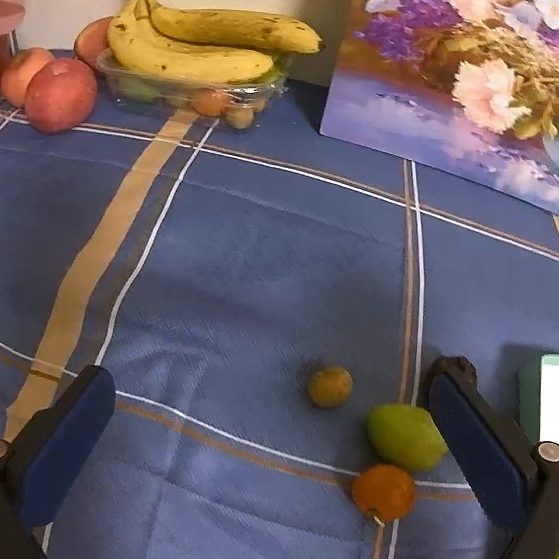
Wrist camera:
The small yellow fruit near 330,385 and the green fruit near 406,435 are 2.1 in apart.
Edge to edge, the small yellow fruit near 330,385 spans 1.1 in.
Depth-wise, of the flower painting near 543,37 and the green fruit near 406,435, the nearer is the green fruit.
